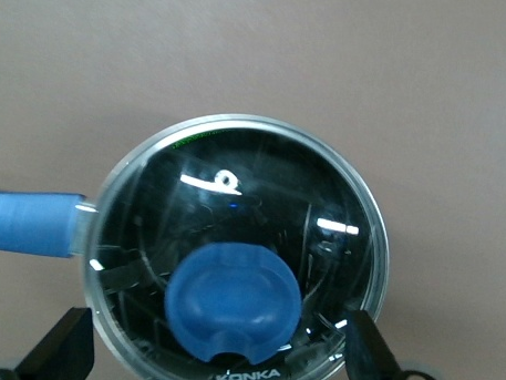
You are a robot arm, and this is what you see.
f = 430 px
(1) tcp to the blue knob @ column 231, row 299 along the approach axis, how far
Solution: Projected onto the approach axis, the distance from the fingertips to the blue knob @ column 231, row 299 comes to 0.021 meters.
